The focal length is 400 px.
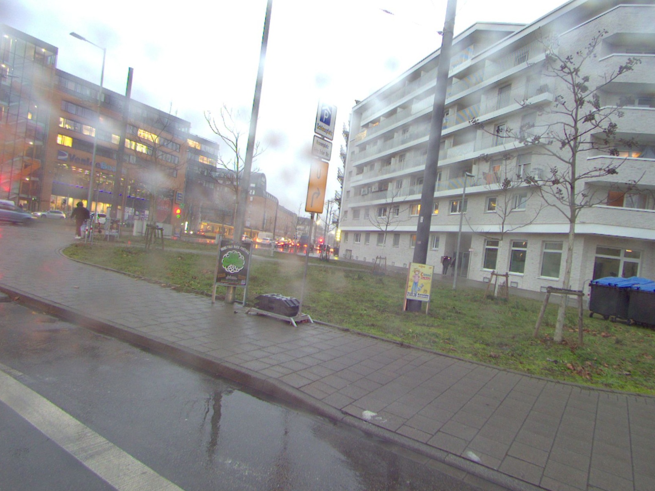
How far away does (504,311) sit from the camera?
12.0 meters

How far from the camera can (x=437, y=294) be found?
1491 cm

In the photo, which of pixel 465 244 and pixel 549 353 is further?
pixel 465 244

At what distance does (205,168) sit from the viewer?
13.0m

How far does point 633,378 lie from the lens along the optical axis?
5.91m

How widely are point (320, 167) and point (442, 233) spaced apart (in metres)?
31.3

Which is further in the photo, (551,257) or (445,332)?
(551,257)

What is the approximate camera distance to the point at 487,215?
30.7 meters

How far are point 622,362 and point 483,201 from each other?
2618 cm

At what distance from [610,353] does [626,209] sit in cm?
1902

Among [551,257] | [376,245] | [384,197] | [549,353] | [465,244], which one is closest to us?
[549,353]

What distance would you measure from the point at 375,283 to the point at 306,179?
1030cm

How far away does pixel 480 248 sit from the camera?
1247 inches

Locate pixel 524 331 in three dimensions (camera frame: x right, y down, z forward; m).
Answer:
(4.38, 1.84, 8.66)

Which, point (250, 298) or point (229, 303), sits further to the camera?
point (250, 298)

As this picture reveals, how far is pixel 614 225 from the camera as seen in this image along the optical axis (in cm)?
2200

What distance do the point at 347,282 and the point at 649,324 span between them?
33.6 ft

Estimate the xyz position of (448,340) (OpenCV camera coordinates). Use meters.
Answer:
(2.21, 1.67, 7.23)

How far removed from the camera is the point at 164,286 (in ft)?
31.1

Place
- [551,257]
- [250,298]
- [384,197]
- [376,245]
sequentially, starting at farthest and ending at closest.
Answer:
[376,245] > [384,197] > [551,257] > [250,298]

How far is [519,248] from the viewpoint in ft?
92.6

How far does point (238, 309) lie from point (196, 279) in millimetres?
3764

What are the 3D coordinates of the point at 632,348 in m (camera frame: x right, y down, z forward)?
(6.72, 2.18, 8.42)
